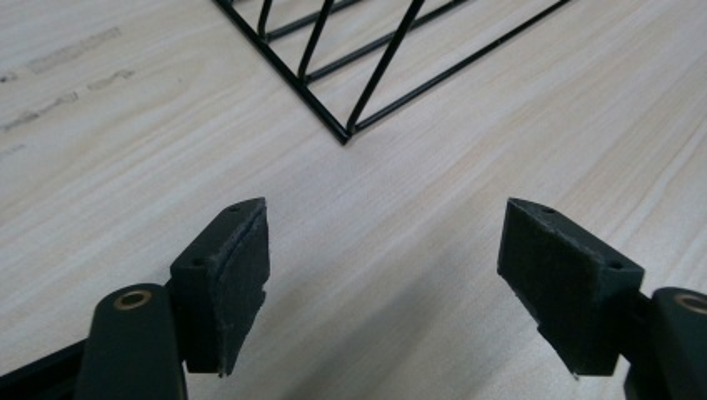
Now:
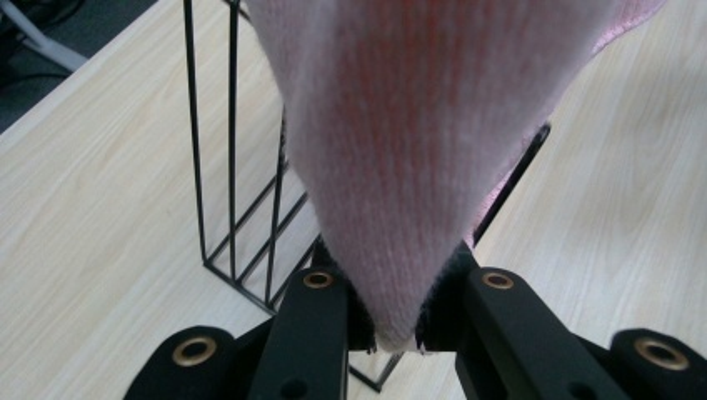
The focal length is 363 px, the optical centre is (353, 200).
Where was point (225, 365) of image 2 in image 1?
on the gripper
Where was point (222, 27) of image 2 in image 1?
out of view
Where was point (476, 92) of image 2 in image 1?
moved
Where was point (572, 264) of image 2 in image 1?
[683, 106]
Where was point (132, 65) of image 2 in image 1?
out of view
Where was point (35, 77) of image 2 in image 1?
out of view
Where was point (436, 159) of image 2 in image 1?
moved
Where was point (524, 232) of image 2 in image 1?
[620, 51]
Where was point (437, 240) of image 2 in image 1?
moved
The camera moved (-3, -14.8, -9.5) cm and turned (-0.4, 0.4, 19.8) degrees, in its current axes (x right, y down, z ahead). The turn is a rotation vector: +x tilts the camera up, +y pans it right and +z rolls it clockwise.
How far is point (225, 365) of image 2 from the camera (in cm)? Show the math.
Same point in image 1: it moves with the camera, so can't triangulate
Depth by eye ~ 5.7 cm
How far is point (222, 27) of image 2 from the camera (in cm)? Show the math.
Same point in image 1: out of view, so can't triangulate
Depth by eye ~ 40.5 cm
